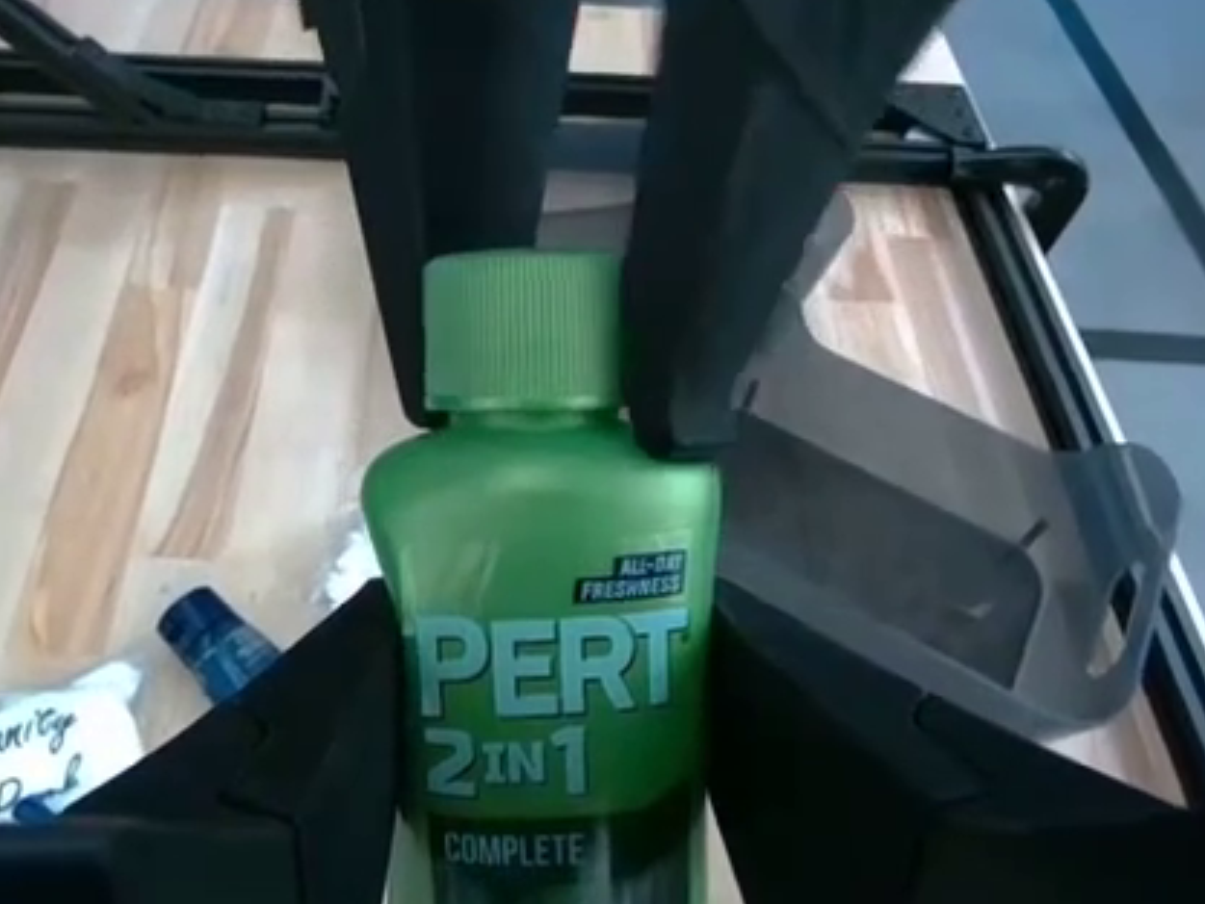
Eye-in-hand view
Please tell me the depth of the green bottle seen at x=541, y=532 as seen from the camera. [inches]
About 3.5 inches from the camera.
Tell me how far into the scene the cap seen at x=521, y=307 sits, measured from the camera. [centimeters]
Maybe 9.0 centimeters.
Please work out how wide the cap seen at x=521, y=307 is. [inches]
It measures about 0.7 inches.
